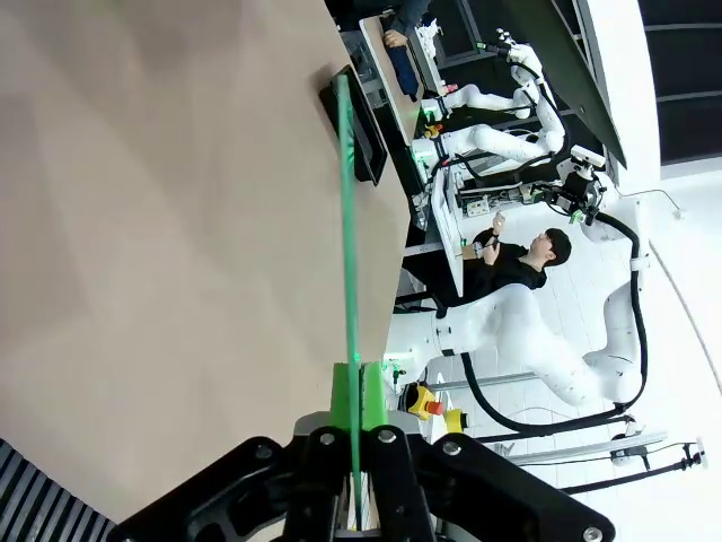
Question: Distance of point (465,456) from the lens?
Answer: 0.097 meters

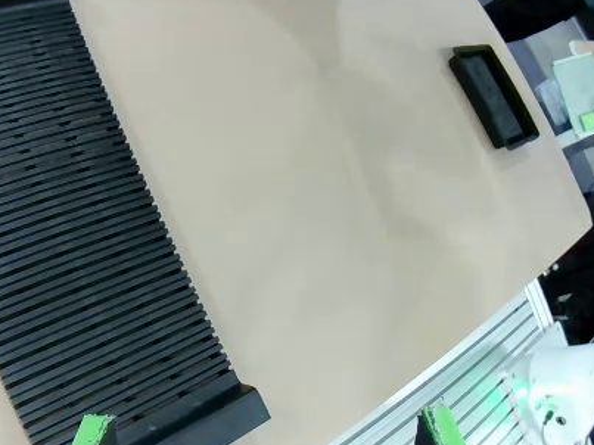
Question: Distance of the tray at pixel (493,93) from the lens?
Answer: 0.870 meters

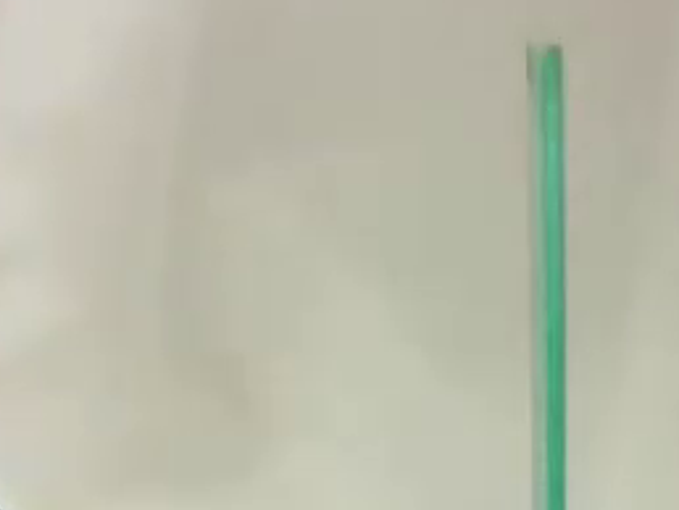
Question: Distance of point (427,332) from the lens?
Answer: 0.361 meters

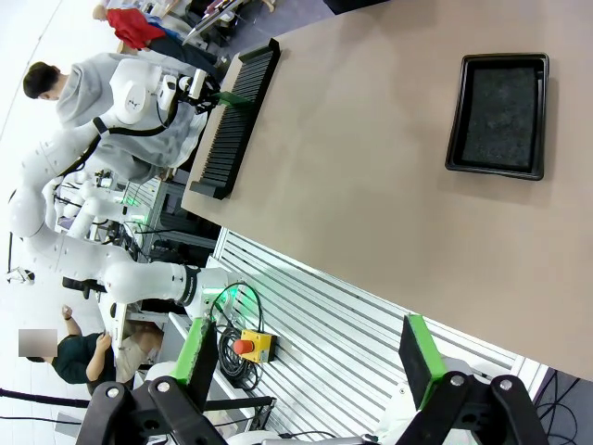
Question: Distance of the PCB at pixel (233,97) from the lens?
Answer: 0.877 meters

